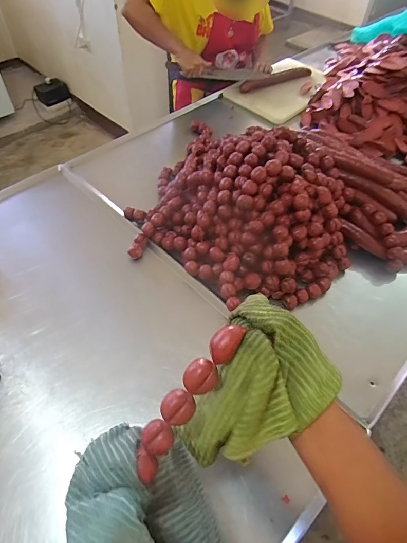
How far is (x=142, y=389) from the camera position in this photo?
0.705 m

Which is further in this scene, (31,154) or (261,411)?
(31,154)

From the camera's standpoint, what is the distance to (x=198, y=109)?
1304mm

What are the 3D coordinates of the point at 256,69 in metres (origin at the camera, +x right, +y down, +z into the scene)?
(0.197, -0.754, 1.306)

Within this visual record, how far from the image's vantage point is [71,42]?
2147mm

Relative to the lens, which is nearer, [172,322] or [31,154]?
[172,322]

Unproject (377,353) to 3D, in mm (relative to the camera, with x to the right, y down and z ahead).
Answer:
(395, 185, 794)

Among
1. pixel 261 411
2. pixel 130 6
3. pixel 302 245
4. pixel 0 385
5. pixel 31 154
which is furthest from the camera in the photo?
pixel 31 154

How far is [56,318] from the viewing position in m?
0.781

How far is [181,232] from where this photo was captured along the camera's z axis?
2.864 ft

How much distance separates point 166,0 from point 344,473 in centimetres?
131.0

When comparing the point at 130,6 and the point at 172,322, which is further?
the point at 130,6

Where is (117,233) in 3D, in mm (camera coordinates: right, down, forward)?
(-231, -102, 943)

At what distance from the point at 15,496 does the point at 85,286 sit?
1.403 feet

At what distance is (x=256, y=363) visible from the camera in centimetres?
35.1

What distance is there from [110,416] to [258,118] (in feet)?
3.490

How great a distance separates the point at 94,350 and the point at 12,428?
0.645 feet

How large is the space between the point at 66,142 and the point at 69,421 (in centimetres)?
226.6

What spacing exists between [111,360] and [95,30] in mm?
1987

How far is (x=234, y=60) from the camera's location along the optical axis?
1.307m

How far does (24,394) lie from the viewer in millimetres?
677

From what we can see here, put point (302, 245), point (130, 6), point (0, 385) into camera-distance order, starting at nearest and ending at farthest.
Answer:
point (0, 385) → point (302, 245) → point (130, 6)

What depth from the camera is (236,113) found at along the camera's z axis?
1.276 m
